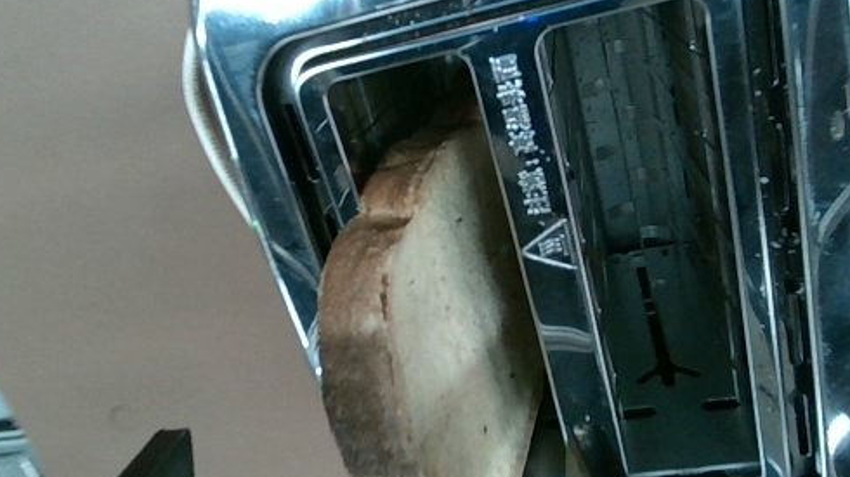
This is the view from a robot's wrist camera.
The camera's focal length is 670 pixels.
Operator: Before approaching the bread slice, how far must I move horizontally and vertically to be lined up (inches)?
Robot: 0.4 inches to the right, 1.0 inches up
